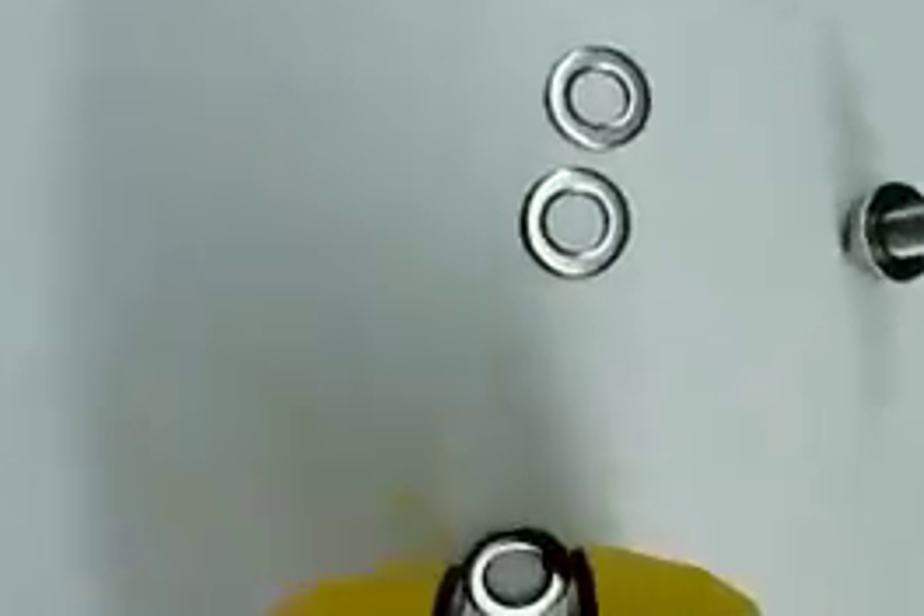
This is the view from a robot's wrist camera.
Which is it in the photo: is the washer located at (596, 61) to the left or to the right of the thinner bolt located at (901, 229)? Left.
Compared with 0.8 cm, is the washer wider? Yes.
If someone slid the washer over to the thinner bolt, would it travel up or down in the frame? Down.
